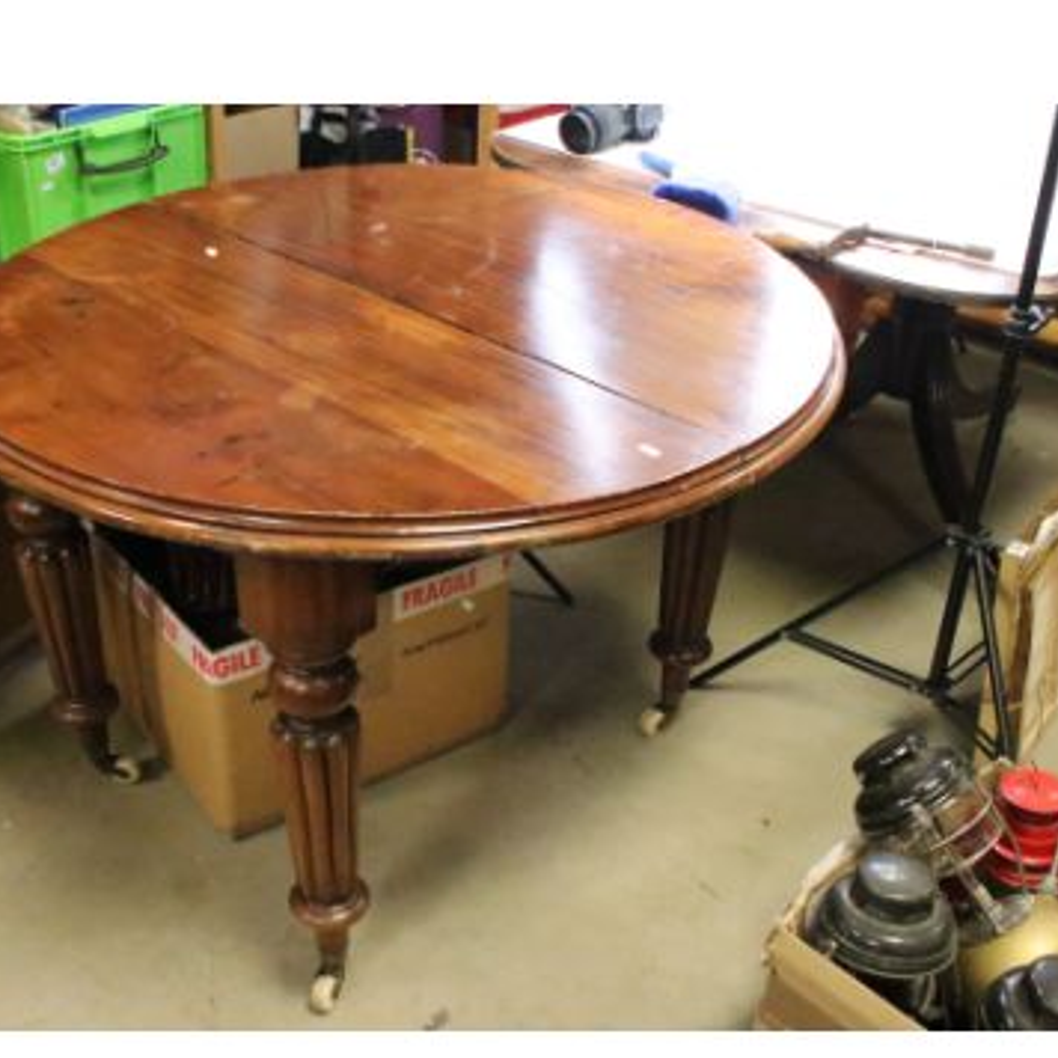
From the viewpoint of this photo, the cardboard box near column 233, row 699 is 273.4cm away.
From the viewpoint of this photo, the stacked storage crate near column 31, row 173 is 362.1cm away.
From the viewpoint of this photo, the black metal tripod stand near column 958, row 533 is 297.8cm away.
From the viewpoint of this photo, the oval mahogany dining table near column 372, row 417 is 232.5cm away.
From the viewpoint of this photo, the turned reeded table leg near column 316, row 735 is 239.3cm away.
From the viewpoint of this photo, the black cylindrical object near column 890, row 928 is 230.2cm away.
